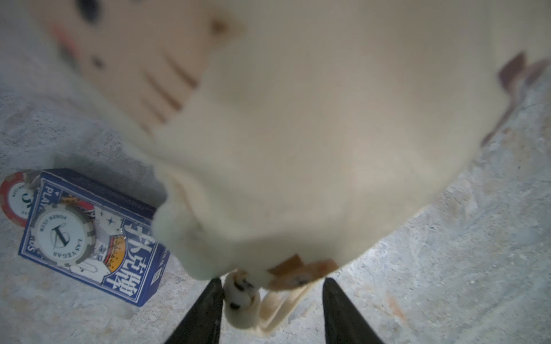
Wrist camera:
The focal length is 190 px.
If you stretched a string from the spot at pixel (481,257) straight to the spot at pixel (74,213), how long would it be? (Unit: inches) 11.6 in
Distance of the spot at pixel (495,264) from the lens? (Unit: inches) 5.9 in
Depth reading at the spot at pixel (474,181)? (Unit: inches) 5.7 in
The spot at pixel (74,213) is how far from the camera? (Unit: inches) 4.9 in
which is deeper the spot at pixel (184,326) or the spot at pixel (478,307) The spot at pixel (478,307)
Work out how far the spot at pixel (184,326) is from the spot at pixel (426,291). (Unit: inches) 7.1 in
